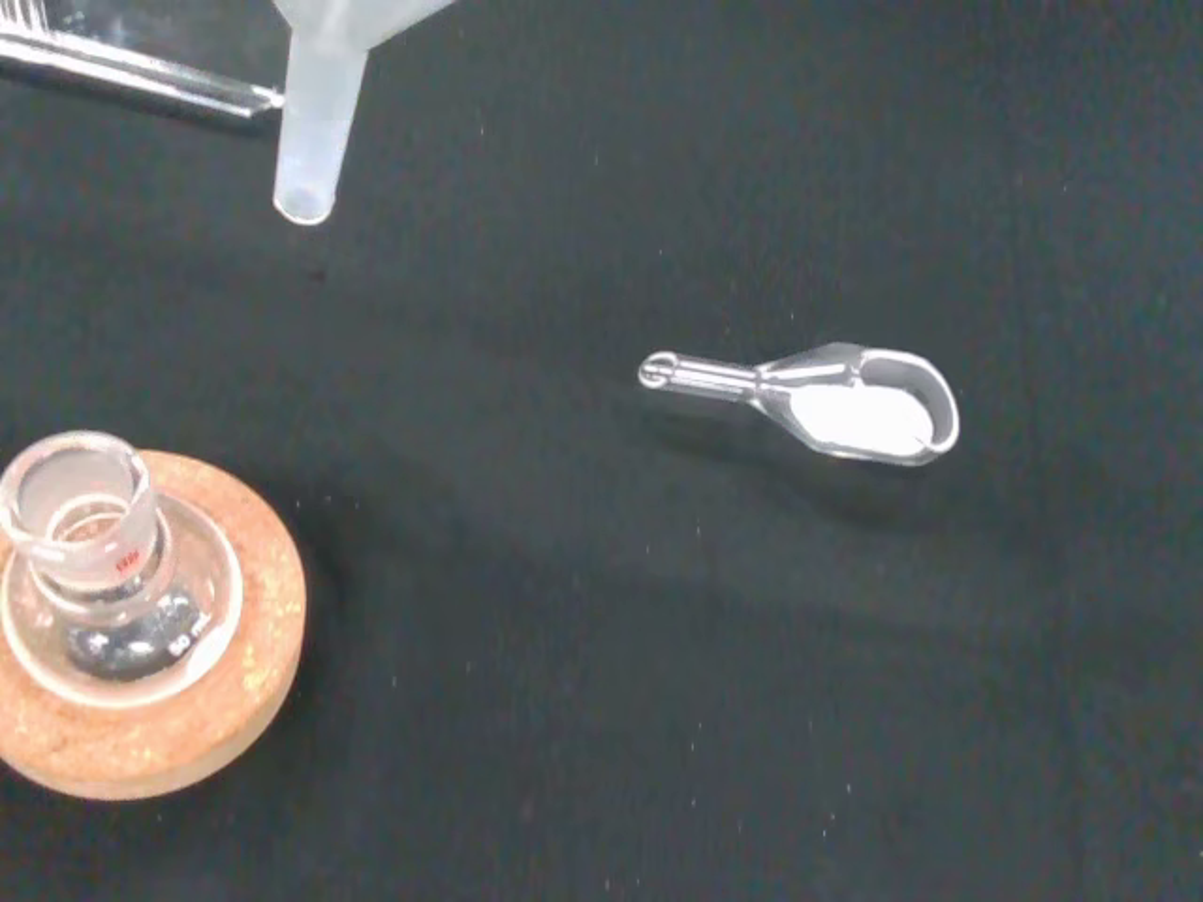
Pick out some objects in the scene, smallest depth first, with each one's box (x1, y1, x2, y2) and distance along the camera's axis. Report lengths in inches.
round-bottom glass flask: [0, 432, 242, 708]; 9.2 in
glass weighing scoop: [0, 0, 284, 120]; 14.4 in
glass weighing scoop: [639, 342, 959, 466]; 14.6 in
white powder: [789, 385, 934, 457]; 14.8 in

